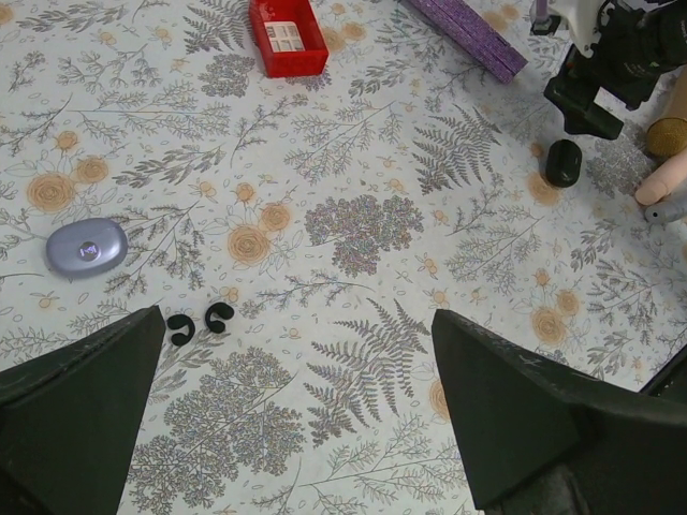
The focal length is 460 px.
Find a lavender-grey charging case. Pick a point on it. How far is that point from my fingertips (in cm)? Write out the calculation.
Where the fingertips would meet: pixel (294, 320), depth ≈ 14.9 cm
Lavender-grey charging case: pixel (89, 244), depth ≈ 37.7 cm
Forward = object depth - fingertip depth = 37.7 - 14.9 = 22.8 cm
Right of the fingertips ≈ -17.2 cm
Down from the fingertips ≈ -3.4 cm
Straight-line distance = √(forward² + right² + down²) = √(22.8² + (-17.2)² + (-3.4)²) = 28.8 cm
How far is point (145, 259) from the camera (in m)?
0.410
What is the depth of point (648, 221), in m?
0.573
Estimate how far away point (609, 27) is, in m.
0.455
